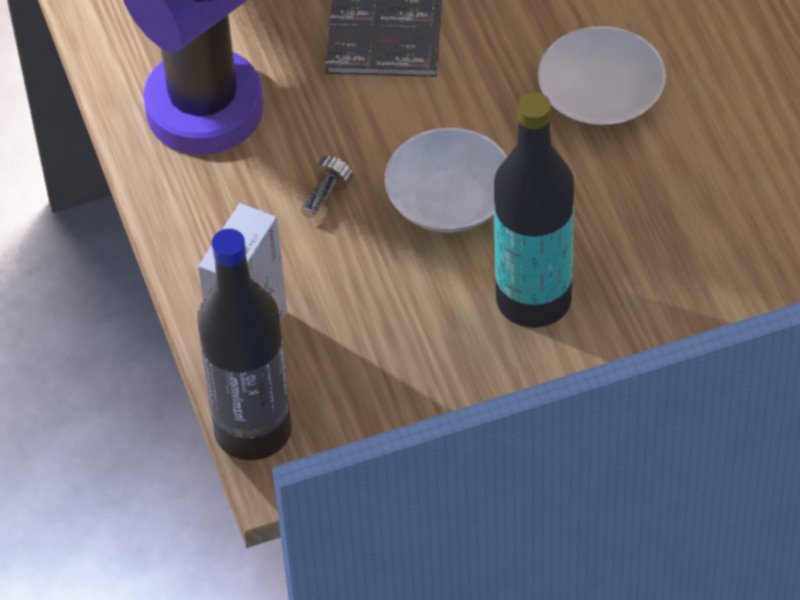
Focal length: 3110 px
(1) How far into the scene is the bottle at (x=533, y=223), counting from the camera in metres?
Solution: 2.94 metres
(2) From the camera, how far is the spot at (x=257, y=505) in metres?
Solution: 2.97 metres
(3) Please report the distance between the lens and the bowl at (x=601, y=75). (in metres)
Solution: 3.26 metres
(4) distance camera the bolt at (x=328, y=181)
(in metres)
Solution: 3.16 metres
